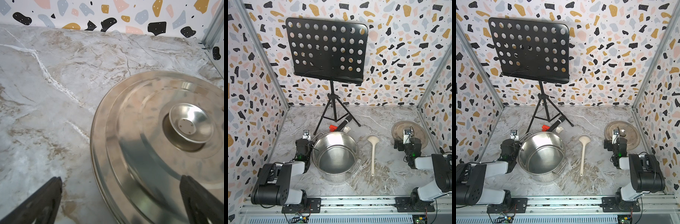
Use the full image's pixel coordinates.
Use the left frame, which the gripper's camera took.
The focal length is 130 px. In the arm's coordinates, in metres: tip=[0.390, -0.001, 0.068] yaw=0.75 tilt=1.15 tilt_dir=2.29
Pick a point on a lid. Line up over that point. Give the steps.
Lid: pixel (139, 155)
Spot straight below the gripper: (119, 194)
Error right in the image: about 0.023 m
Error up in the image: about 0.036 m
Image right, in the arm's axes = (cos(yaw), sin(yaw)) = (cos(0.75), sin(0.75)) = (0.732, 0.682)
Image up, in the arm's axes = (-sin(yaw), cos(yaw)) = (-0.682, 0.732)
Move = error right * image right + error up * image up = 0.023 * (0.732, 0.682) + 0.036 * (-0.682, 0.732) = (-0.008, 0.042) m
New position = tip + move = (0.390, -0.001) + (-0.008, 0.042) = (0.382, 0.041) m
Distance to move = sqrt((-0.008)^2 + 0.042^2) = 0.043 m
Lined up before the move (within 0.02 m)? 0.043 >= 0.02, so no
